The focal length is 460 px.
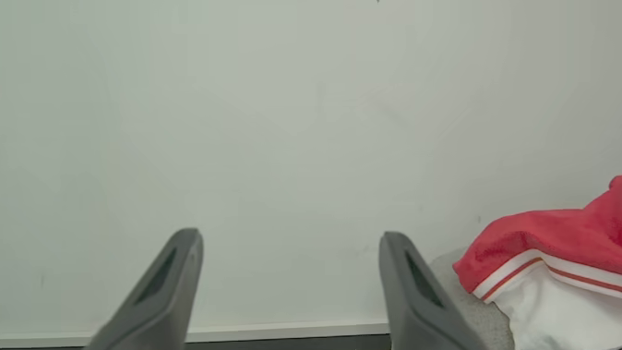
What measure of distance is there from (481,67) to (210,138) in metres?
0.402

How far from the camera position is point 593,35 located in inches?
24.73

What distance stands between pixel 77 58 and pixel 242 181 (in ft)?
0.972

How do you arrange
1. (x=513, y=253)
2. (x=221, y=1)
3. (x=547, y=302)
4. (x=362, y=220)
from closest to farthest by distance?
1. (x=547, y=302)
2. (x=513, y=253)
3. (x=221, y=1)
4. (x=362, y=220)

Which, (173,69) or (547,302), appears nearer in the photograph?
(547,302)

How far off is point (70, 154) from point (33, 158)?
0.064m

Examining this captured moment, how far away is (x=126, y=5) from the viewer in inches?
25.01

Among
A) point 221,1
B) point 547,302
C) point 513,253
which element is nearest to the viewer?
point 547,302

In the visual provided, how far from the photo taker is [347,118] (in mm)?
677

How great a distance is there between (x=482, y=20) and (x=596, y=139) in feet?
0.815

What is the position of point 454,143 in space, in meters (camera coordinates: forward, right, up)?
(0.684, 0.212, 0.046)

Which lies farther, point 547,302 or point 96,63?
point 96,63

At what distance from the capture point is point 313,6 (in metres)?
0.629

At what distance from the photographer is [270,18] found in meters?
0.636

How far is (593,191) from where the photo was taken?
2.288 feet

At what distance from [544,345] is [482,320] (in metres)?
0.071

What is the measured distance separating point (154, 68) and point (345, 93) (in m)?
0.278

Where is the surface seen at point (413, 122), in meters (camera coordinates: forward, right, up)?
(0.676, 0.149, 0.076)

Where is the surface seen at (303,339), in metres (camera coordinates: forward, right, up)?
(0.801, -0.015, -0.299)

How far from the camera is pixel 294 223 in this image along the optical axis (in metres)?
0.734

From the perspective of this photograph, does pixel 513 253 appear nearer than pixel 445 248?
Yes

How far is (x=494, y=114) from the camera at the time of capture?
0.668 metres

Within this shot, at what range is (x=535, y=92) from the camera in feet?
2.154
